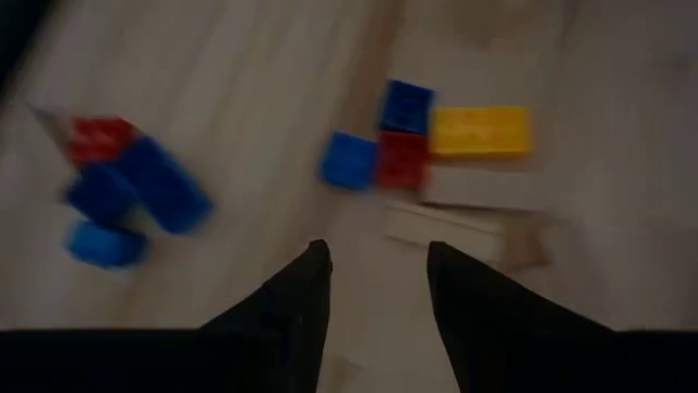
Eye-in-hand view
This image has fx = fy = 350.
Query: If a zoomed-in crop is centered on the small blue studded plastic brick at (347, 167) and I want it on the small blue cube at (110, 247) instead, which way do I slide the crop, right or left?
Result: left
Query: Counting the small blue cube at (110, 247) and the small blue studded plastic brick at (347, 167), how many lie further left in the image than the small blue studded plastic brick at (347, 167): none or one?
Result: one
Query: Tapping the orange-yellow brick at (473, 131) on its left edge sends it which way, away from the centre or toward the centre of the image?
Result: away from the centre
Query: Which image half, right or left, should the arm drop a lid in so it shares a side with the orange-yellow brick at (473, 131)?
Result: right
